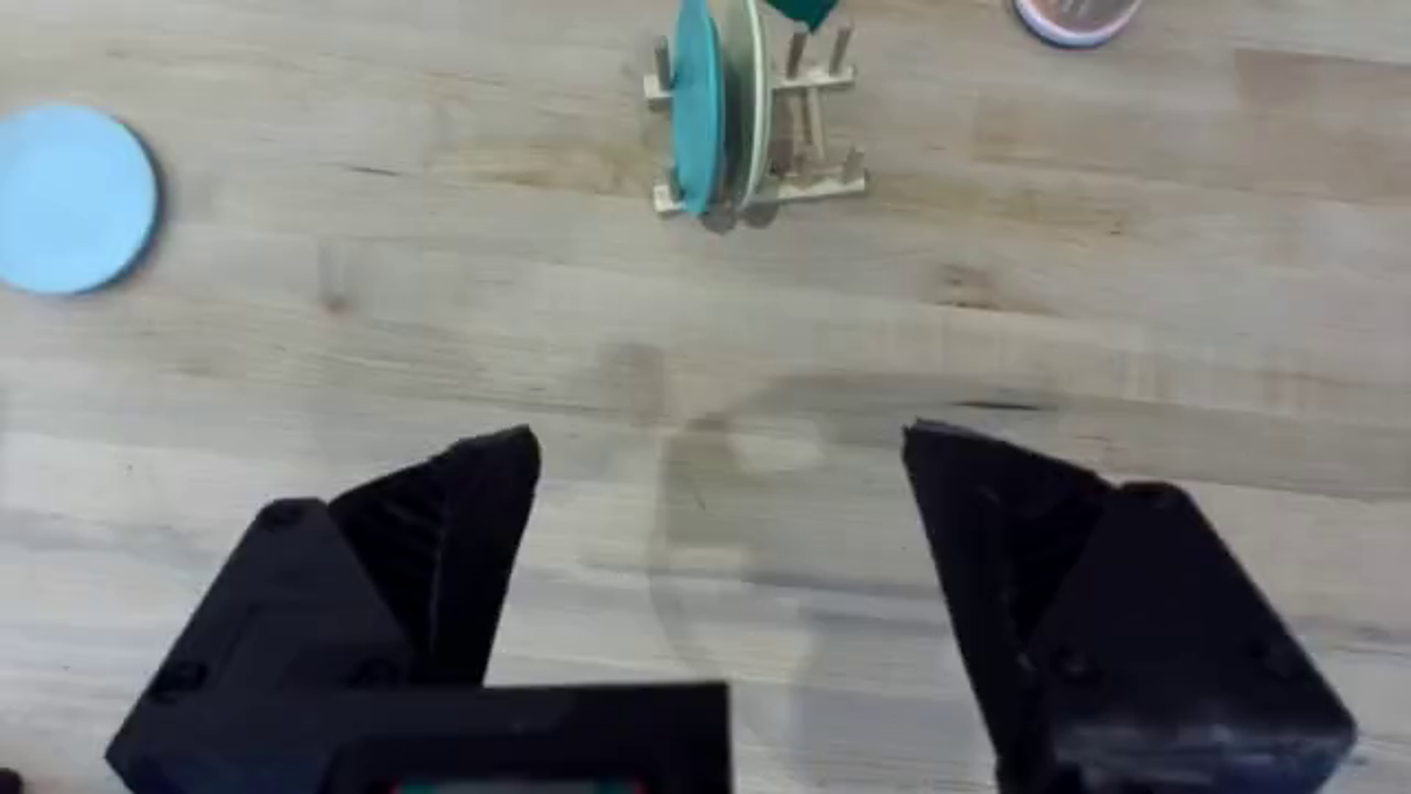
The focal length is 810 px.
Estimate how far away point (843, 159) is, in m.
0.496
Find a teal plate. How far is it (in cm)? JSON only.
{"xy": [697, 104], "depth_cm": 40.9}
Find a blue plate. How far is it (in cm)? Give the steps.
Location: (73, 199)
Edge pixels: (82, 106), (82, 294)
Apparent size = 294 - 106 = 188 px
True size: about 11.5 cm
Distance from the camera = focal length * true size / apparent size = 810 * 11.5 / 188 = 49.5 cm
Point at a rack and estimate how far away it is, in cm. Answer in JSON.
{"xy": [821, 188], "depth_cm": 47.7}
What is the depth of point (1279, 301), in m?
0.494
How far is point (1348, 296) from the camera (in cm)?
49.4
